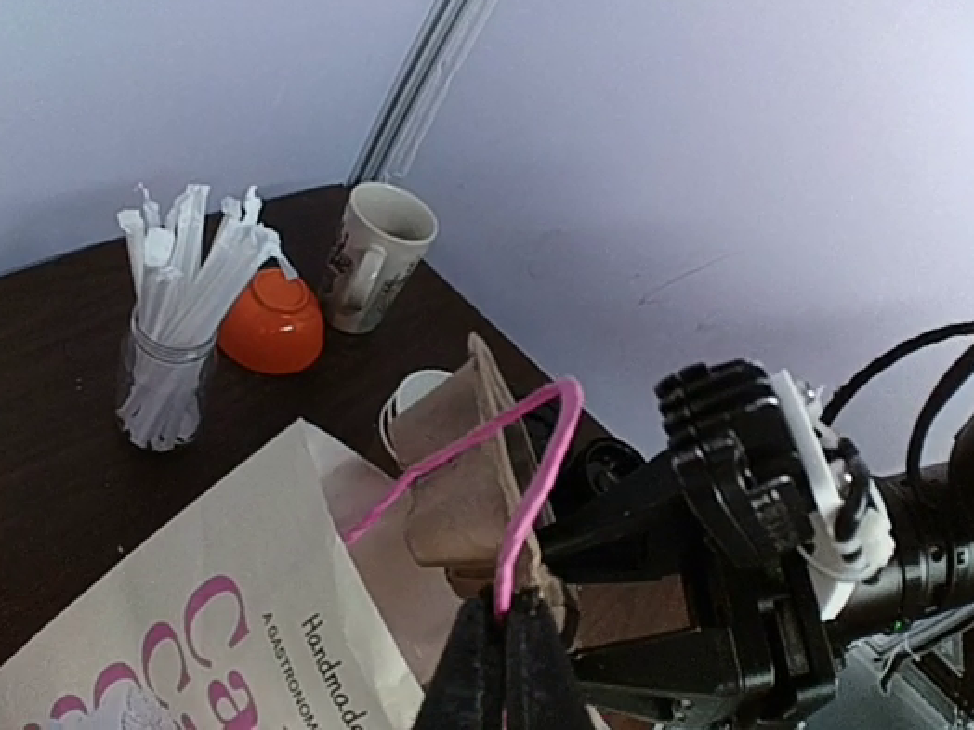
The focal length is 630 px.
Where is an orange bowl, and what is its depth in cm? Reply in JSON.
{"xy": [272, 329], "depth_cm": 53.9}
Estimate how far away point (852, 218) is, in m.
0.584
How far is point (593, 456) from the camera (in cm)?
59.7
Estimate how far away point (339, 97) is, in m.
0.723
